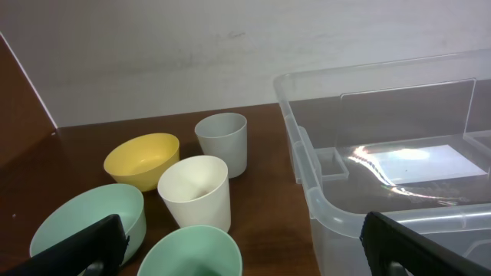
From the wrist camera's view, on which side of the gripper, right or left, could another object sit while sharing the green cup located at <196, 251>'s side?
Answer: Left
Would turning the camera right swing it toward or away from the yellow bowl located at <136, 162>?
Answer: Away from
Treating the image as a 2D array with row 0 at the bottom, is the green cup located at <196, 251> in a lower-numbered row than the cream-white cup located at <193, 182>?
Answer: Yes
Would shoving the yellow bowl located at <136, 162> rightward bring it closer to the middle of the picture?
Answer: Yes
